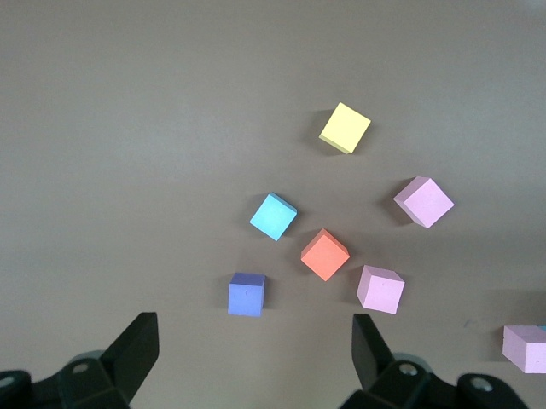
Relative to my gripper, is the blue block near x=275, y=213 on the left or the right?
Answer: To bring the tool in line with the blue block near x=275, y=213, nudge it right.
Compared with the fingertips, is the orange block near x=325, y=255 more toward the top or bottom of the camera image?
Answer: The orange block near x=325, y=255 is nearer the top of the camera image than the fingertips.
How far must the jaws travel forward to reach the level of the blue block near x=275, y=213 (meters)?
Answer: In the gripper's forward direction, the gap from the tips to the blue block near x=275, y=213 measures 0.414 meters.
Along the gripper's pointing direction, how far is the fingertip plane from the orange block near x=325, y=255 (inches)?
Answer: The fingertips would draw level with the orange block near x=325, y=255 after a forward move of 16.2 inches.
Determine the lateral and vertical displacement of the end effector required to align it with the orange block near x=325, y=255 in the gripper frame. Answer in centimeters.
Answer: The in-plane displacement from the gripper axis to the orange block near x=325, y=255 amounts to 9.6 centimeters right and 5.6 centimeters down.
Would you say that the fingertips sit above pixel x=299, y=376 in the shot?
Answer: Yes.
